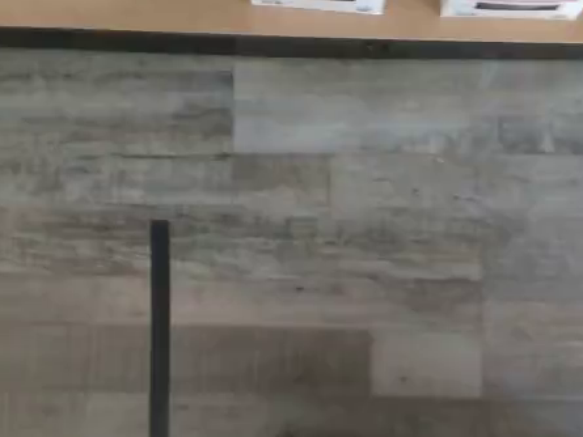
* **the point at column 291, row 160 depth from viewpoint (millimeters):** 783
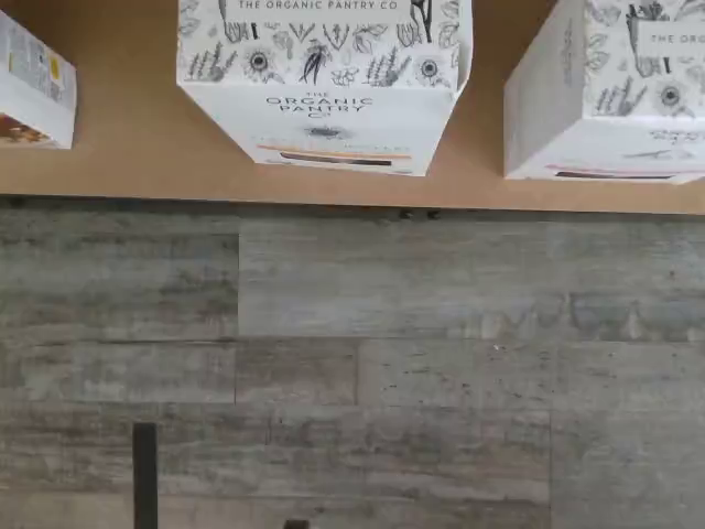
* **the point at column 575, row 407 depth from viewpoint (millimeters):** 518
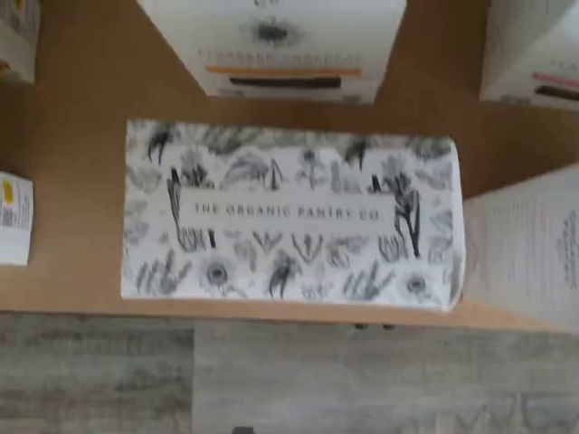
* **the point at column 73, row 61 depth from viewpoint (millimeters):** 392
